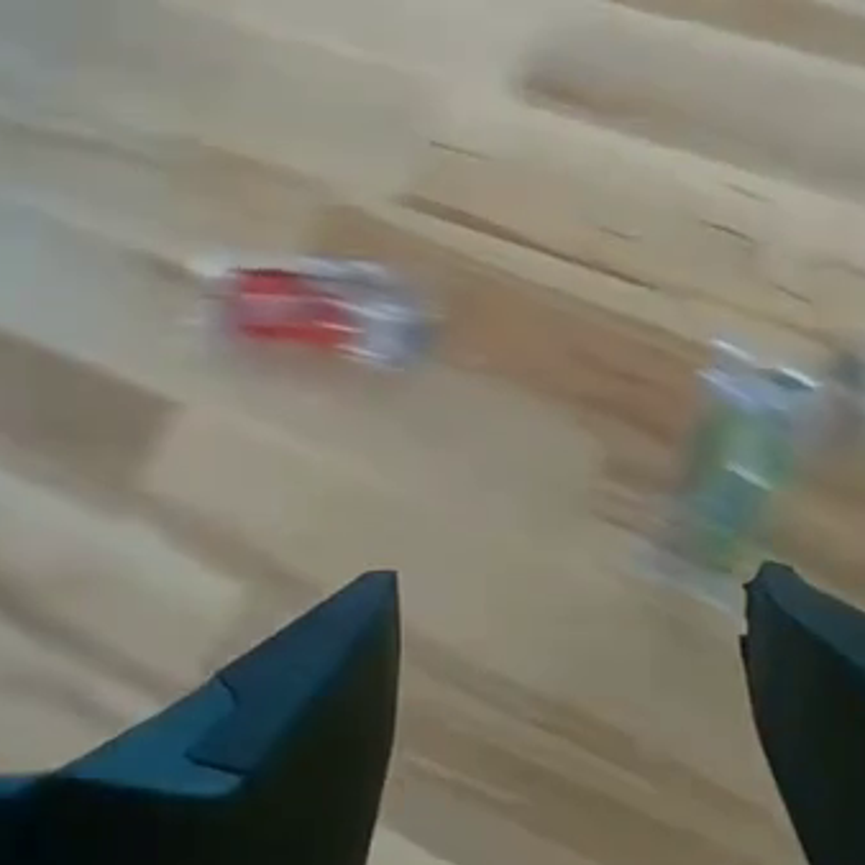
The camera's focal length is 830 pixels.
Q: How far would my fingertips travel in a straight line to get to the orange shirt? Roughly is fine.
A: orange shirt not found
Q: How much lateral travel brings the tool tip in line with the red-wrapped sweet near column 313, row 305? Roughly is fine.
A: left: 7 cm
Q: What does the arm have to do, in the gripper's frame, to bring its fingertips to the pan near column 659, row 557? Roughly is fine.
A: no pan in this image
